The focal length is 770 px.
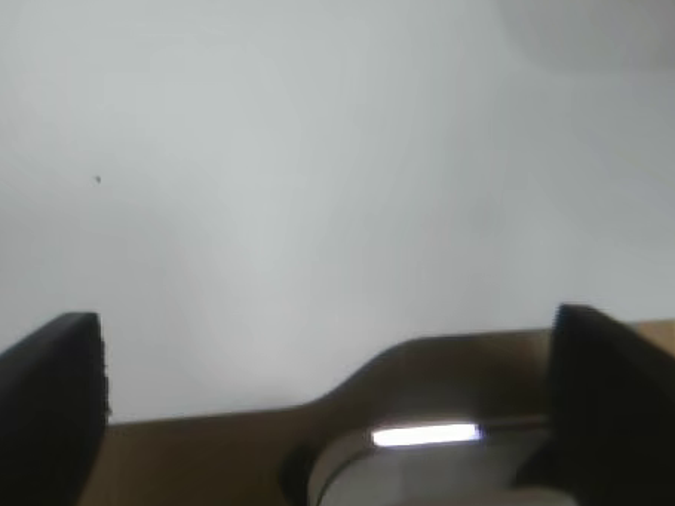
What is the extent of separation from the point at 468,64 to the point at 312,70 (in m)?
0.068

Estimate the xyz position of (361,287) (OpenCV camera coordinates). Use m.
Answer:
(0.010, 0.014, 0.320)

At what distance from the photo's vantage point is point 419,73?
327 mm

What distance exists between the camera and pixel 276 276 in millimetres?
316

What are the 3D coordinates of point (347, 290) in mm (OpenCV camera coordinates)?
(4, 15, 319)

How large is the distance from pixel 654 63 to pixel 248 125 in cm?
18.3

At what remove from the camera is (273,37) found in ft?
1.050

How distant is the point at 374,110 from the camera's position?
32.4cm

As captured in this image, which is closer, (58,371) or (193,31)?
(58,371)

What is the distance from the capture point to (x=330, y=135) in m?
0.321

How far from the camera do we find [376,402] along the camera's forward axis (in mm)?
320

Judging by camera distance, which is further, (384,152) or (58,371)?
(384,152)

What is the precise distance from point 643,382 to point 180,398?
0.790 ft

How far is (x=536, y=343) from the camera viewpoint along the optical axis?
0.329 meters

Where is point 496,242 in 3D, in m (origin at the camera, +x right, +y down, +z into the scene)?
(0.068, -0.005, 0.327)

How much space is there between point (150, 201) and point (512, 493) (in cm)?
19.2

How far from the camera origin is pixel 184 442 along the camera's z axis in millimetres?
310

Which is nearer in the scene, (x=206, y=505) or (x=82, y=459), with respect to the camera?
(x=82, y=459)

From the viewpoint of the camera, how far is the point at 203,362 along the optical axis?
0.312m

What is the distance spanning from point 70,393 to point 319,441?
21.6cm

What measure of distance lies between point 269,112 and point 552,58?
0.417ft
